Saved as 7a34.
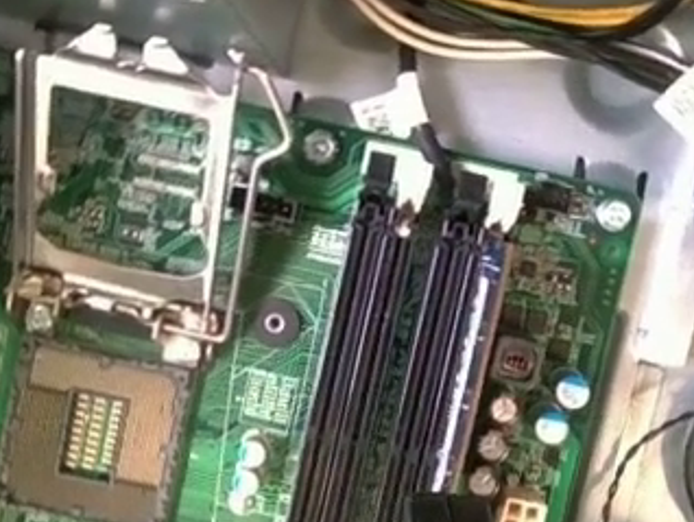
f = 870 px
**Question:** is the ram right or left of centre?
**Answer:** Right.

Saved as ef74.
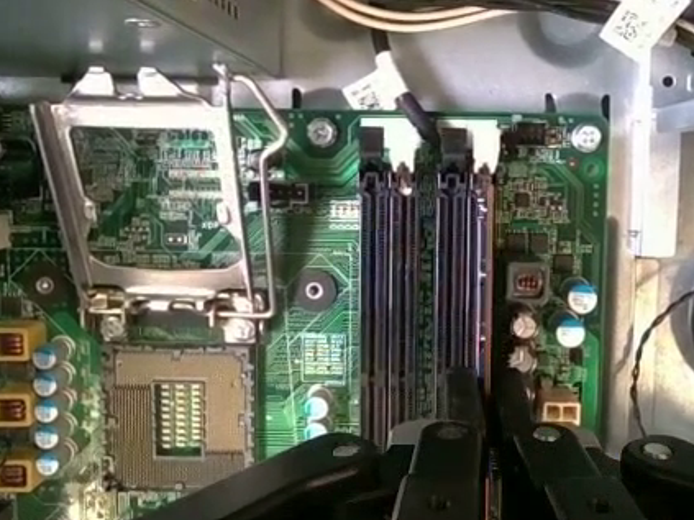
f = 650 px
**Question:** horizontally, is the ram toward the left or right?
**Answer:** Right.

